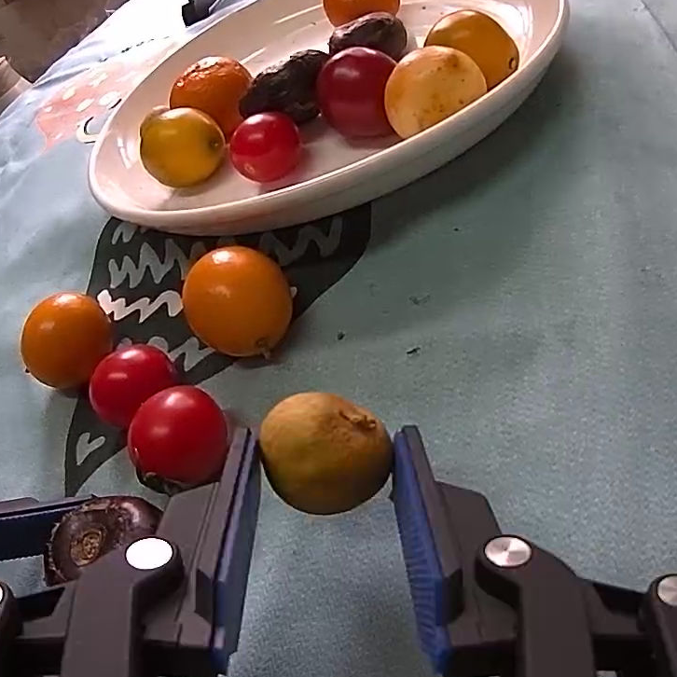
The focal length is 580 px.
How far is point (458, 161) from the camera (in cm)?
21.1
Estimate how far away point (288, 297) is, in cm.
18.3
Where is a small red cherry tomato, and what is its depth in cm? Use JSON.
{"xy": [179, 430], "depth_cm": 15.4}
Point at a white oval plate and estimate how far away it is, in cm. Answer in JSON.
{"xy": [339, 172], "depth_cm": 18.0}
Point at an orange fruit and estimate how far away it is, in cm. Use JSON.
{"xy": [236, 295], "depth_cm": 17.6}
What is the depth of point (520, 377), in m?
0.145
